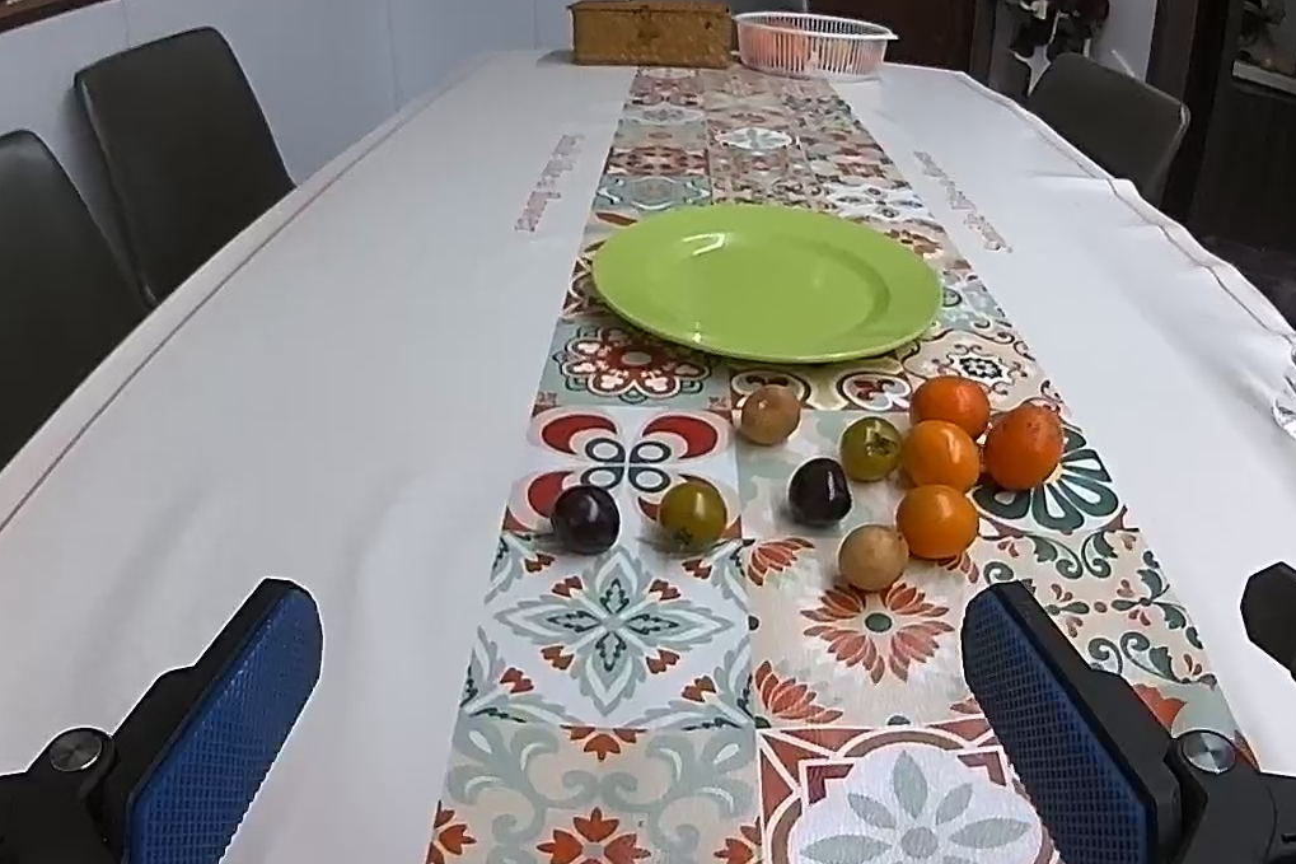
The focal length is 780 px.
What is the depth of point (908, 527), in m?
0.296
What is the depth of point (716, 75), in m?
1.140
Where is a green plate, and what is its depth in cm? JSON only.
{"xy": [766, 284], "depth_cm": 50.3}
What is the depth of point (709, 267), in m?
0.522
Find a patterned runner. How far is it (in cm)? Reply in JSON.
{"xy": [651, 774], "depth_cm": 22.2}
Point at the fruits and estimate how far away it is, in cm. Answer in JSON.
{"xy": [941, 457], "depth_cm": 32.0}
